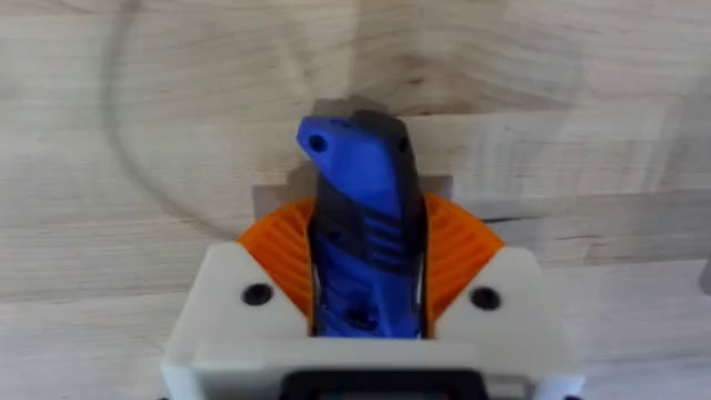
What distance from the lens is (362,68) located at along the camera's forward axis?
173 millimetres

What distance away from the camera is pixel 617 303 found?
24.6 centimetres

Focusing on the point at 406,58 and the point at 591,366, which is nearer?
the point at 406,58

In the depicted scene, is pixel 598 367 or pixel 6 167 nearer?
pixel 6 167

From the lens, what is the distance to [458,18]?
0.17 m

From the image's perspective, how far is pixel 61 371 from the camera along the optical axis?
0.23 metres

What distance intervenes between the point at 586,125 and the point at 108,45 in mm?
211

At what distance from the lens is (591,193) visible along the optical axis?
21.0 centimetres

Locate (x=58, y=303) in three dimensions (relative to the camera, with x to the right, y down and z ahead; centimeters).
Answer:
(-15.9, 5.8, 21.4)

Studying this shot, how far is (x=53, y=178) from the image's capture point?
0.602 ft

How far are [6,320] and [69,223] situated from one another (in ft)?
0.25

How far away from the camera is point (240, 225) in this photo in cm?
20.2

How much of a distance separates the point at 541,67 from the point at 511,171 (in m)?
0.05

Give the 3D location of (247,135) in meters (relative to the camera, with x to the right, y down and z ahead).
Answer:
(-0.051, -0.026, 0.182)

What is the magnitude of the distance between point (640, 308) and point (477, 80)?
18.5cm

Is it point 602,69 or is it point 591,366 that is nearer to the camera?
point 602,69

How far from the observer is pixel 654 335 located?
0.26 metres

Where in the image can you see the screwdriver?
(361, 238)
